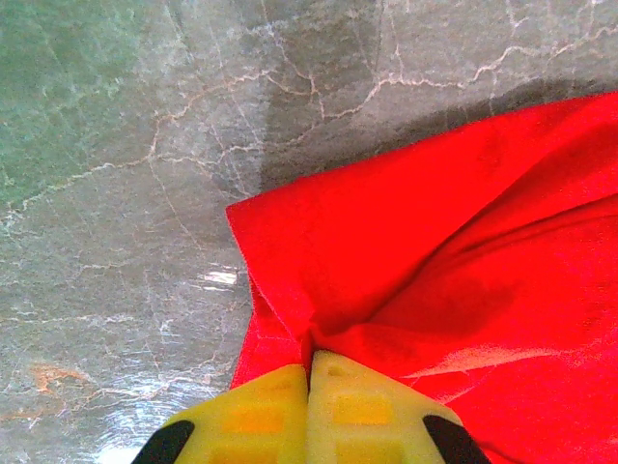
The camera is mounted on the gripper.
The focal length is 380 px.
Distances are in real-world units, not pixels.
A straight line from pixel [455, 28] to pixel [238, 265] would be 7.7 cm long.
Of pixel [238, 265] and pixel [419, 424], the more distant from the viewpoint is pixel [238, 265].
Pixel [149, 237] sits 10.2 cm from the camera.
